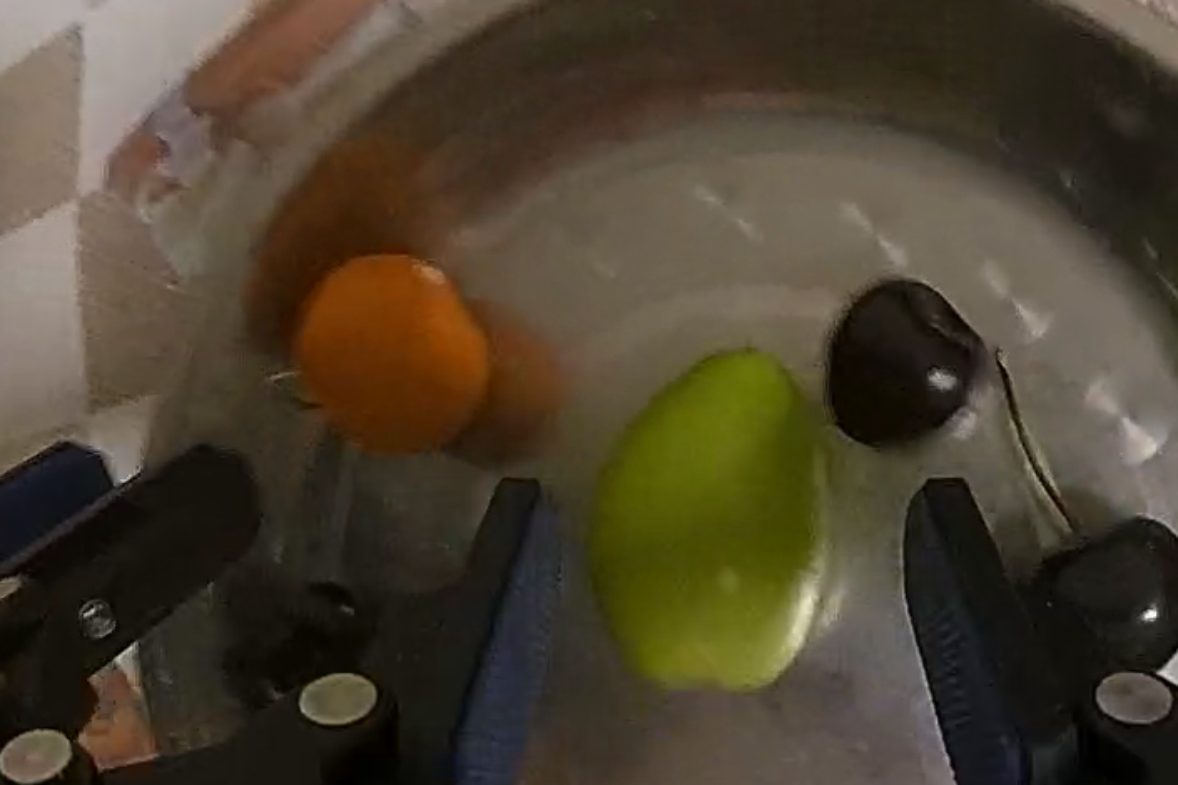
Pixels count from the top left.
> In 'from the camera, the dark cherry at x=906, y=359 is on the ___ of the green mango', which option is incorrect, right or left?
left
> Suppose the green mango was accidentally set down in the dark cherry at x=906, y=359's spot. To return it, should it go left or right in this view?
left
